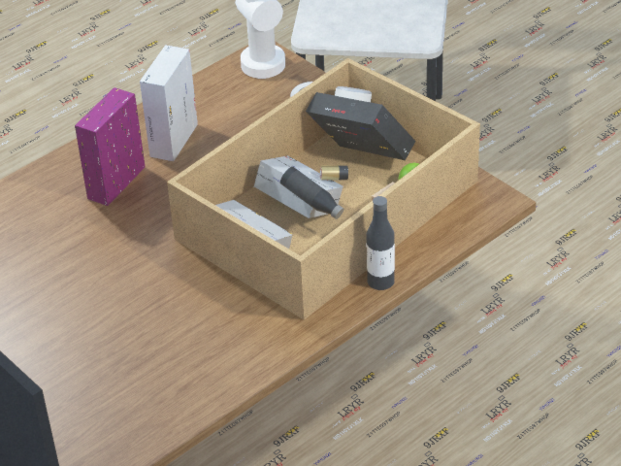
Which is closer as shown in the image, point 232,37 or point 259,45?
point 259,45

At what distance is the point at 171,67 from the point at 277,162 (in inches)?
13.39

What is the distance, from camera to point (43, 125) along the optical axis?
5.08 meters

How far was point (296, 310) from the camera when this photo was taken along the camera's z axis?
11.102 ft

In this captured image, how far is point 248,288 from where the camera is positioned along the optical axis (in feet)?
11.36

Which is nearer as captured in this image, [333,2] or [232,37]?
[333,2]

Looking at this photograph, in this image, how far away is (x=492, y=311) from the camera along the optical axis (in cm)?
438.0

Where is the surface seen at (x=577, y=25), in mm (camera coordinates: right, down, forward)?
(909, -704, 5383)

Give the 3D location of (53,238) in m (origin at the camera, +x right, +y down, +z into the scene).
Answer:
(-0.585, 0.012, 3.610)

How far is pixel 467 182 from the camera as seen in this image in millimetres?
3665

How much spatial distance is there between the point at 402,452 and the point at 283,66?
1.03m

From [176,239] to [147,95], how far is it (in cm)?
35.7

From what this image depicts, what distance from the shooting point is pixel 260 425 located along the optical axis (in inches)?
161.47

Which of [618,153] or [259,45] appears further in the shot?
[618,153]

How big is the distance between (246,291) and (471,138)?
0.62 metres

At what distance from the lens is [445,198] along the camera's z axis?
3622 millimetres

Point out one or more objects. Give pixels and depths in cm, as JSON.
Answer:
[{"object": "battery", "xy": [334, 173], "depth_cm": 359.3}, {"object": "box", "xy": [169, 103], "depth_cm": 369.9}]

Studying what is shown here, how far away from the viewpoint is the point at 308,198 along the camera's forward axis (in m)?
3.49
